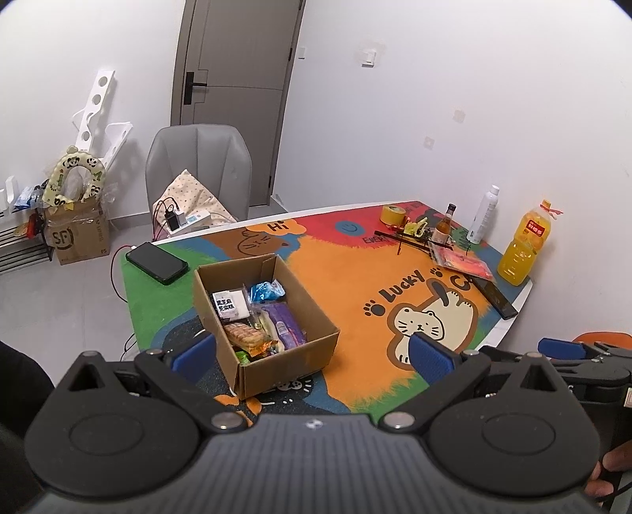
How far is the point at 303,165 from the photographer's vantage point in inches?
81.02

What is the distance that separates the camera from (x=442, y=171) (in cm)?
118.0

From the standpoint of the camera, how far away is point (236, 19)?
4.791ft

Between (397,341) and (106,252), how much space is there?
1.894m

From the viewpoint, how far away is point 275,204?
2472mm

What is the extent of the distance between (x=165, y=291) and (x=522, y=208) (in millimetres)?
1194

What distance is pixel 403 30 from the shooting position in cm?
108.9

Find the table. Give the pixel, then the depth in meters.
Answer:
[336,269], 0.711 meters

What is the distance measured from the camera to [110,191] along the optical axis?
4.956ft

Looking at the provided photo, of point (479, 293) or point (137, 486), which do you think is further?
point (479, 293)

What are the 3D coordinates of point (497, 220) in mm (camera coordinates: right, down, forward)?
(746, -180, 1010)

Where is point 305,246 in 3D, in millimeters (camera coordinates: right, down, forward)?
(-18, -47, 770)

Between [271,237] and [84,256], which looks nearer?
[271,237]

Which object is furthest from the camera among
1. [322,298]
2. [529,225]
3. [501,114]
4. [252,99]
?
[252,99]

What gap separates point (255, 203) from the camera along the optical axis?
2506mm

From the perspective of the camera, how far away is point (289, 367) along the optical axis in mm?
391

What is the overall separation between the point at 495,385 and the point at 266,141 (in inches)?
95.22

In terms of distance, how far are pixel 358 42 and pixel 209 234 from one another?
147.1 cm
